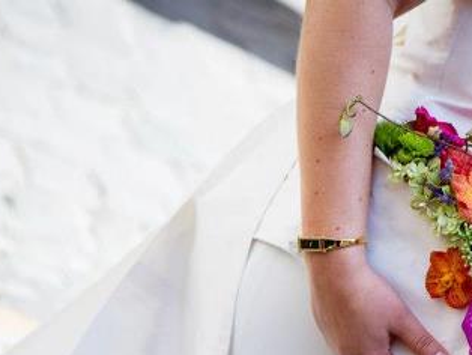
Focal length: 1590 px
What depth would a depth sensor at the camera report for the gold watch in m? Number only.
1.34

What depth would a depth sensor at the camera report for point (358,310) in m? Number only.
1.33

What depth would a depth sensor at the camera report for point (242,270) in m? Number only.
1.45

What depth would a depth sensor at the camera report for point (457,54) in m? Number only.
1.37

